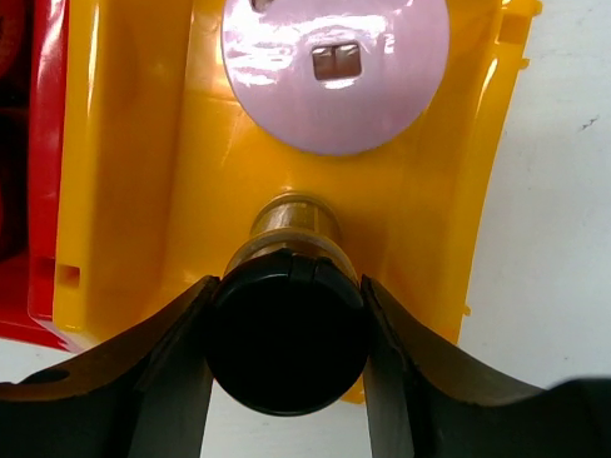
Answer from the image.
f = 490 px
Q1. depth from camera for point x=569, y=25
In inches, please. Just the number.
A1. 7.8

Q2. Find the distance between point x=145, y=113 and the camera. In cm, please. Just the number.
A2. 16.8

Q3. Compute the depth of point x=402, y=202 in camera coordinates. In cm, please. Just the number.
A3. 20.5

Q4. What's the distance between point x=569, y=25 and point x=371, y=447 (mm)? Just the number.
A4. 193

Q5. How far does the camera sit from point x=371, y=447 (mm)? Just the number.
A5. 80

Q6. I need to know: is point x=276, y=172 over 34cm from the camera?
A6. no

